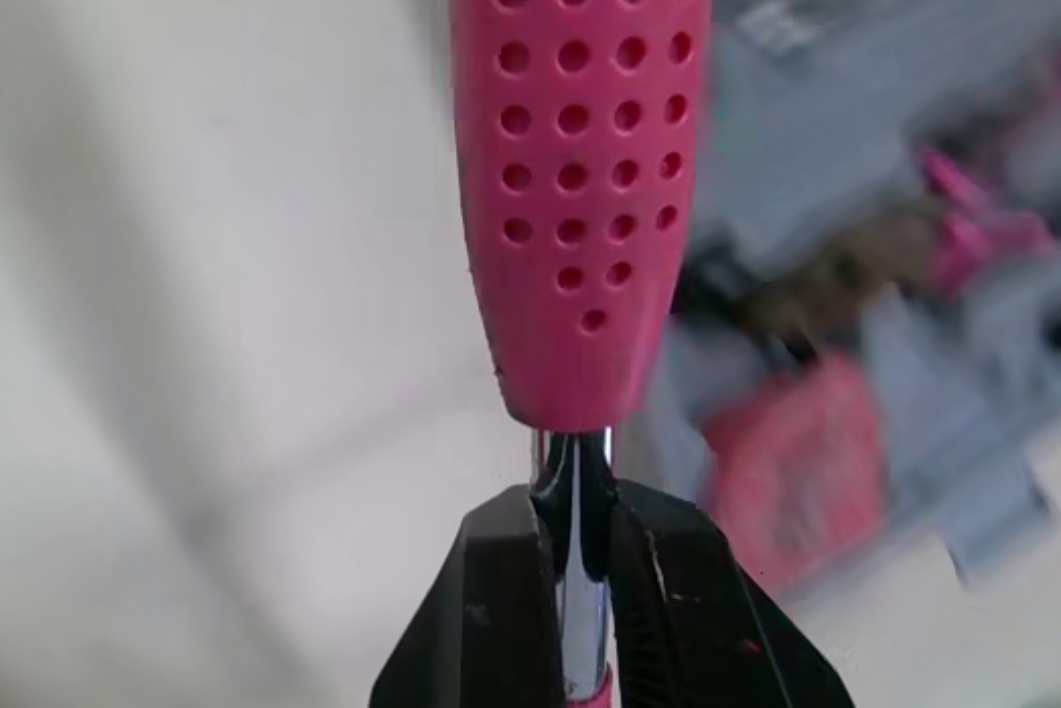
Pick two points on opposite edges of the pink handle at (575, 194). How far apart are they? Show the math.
Actual size ~ 2.2 cm
Endpoints: (463, 194), (692, 194)
Size in the image = 692 - 463 = 229 px
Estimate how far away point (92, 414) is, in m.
0.138
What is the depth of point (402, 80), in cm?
13.8
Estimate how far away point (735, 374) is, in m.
0.186
